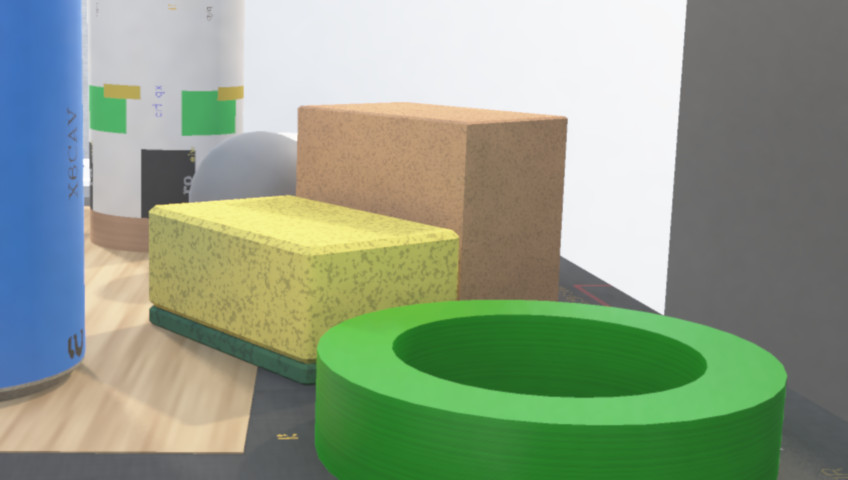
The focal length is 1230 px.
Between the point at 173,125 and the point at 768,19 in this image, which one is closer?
the point at 173,125

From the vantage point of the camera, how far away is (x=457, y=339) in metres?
0.330

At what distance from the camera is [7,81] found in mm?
303

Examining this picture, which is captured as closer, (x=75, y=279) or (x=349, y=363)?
(x=349, y=363)

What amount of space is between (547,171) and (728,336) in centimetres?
12.0

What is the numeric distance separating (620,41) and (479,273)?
2929 mm

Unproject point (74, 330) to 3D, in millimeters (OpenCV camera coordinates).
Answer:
(-96, 25, 335)

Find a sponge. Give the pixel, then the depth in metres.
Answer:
(287, 274), 0.343 metres

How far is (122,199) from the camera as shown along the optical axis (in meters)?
0.525

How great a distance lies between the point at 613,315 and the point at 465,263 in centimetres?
6.9

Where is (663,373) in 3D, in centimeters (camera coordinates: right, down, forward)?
(6.2, 3.5, 31.9)

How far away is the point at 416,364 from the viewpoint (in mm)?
320

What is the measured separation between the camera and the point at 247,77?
164.31 inches

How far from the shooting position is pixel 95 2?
52.0cm

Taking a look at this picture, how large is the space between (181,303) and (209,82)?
16.2 centimetres

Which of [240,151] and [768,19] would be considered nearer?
[240,151]

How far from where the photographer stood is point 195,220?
0.379 meters

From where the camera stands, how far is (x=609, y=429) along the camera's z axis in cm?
24.4
